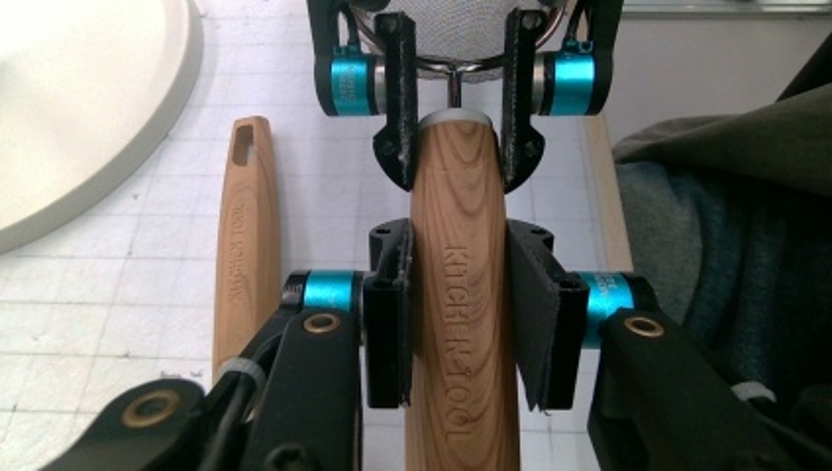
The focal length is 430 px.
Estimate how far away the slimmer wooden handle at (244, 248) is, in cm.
15.5
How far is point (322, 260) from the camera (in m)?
0.17
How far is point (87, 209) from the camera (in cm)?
18.4
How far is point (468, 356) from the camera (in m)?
0.07
